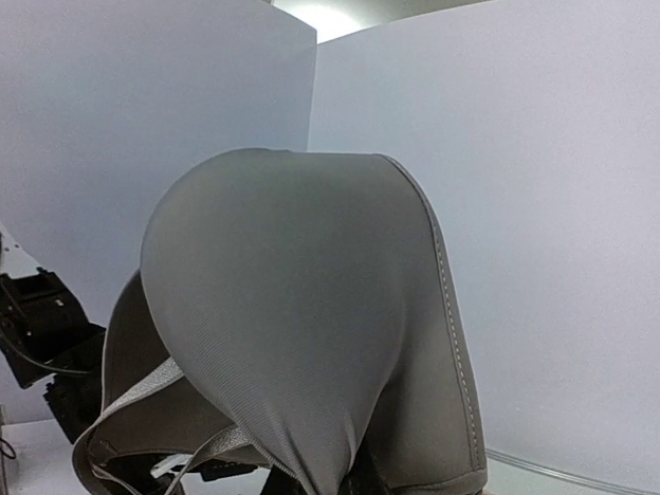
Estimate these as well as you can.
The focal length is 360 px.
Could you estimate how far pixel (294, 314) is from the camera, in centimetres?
8 centimetres

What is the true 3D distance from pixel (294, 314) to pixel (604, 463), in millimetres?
736 millimetres

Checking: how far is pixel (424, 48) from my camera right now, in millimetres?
725 millimetres

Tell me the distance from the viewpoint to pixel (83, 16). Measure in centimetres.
48 centimetres

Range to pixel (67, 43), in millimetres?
470 millimetres

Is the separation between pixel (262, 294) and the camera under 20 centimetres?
yes

